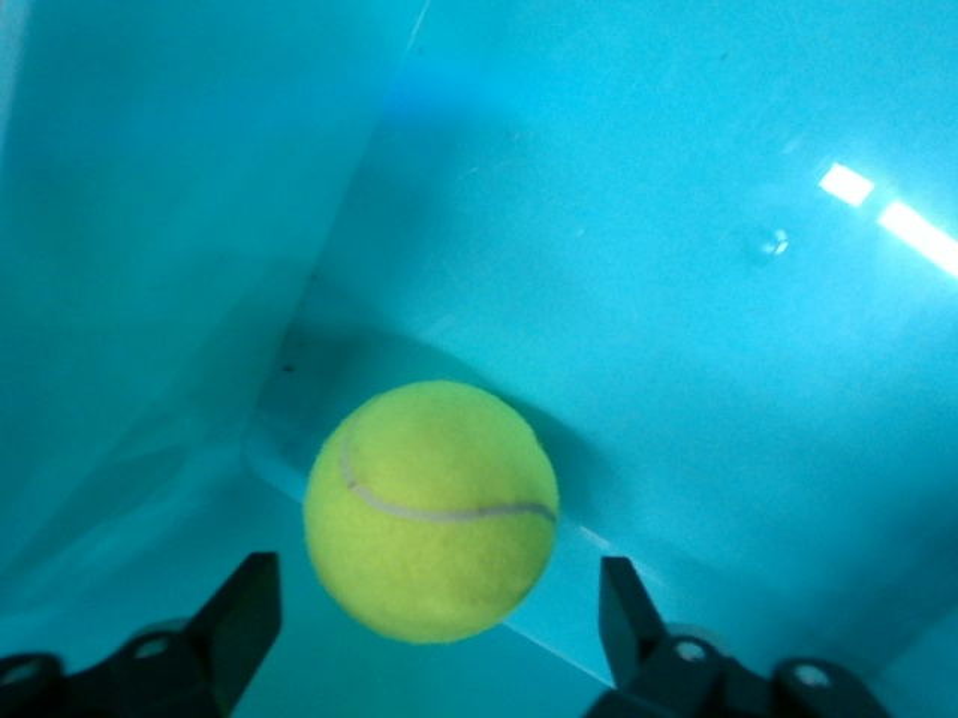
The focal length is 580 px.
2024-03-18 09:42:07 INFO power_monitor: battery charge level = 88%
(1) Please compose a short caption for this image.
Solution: Tennis ball between gripper jaws in a blue bin
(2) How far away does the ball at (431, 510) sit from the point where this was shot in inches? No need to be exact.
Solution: 6
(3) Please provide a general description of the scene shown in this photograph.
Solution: A yellow-green tennis ball with a pale curved seam rests near the corner of a glossy blue container. The two dark jaws of a gripper are visible at the bottom of the view, one on either side. Bright reflections of light appear on the blue surface at the right.
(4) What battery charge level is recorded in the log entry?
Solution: 88%
